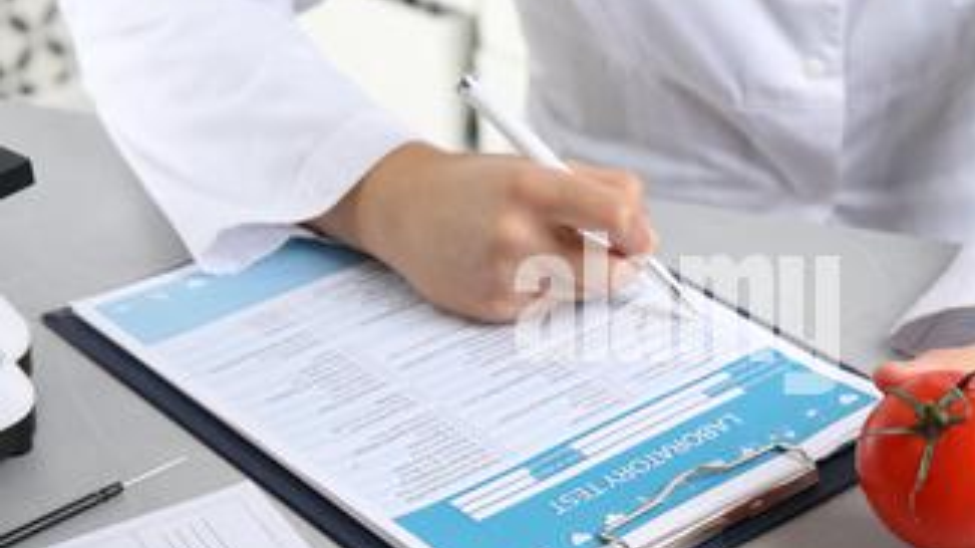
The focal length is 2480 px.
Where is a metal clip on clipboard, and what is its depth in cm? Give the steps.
Pixel: (720, 519)
Edge pixels: (609, 546), (814, 462)
Size in the image = sqrt((814 - 609)^2 + (546 - 462)^2) = 222 px
True size: about 9.3 cm
Depth = focal length * true size / size in the image = 2480 * 9.3 / 222 = 103.9 cm
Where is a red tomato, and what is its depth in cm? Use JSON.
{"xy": [949, 462], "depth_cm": 100.3}
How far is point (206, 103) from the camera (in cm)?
131.1
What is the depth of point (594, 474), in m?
1.082
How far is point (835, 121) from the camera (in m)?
1.452
